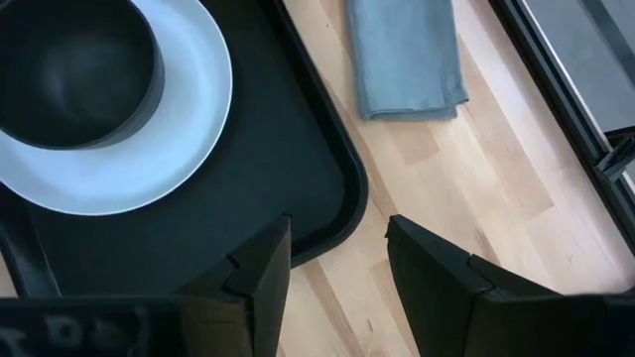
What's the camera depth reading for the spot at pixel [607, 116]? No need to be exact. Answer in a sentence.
The depth is 361mm.
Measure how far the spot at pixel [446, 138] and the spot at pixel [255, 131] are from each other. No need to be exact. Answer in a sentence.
It comes to 210mm.
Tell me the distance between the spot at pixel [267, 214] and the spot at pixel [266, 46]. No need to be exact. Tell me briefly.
Approximately 187mm.
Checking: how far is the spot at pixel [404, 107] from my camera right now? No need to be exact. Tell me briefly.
Depth: 339mm.
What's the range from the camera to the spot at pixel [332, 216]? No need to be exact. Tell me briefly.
340mm or so.
